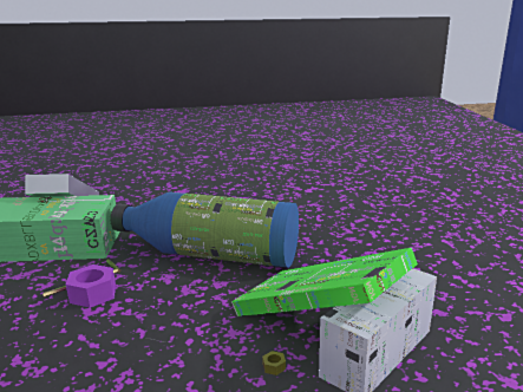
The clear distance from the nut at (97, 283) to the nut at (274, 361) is 17.0 centimeters.
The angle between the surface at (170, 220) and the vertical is 31 degrees.
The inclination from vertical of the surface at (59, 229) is 0 degrees.
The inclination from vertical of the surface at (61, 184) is 31 degrees.
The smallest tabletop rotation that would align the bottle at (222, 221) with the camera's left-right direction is 16 degrees.
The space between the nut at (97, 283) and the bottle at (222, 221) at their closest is 5.4 centimeters.
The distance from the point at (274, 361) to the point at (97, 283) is 18.2 centimeters.
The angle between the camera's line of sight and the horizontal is 22 degrees.
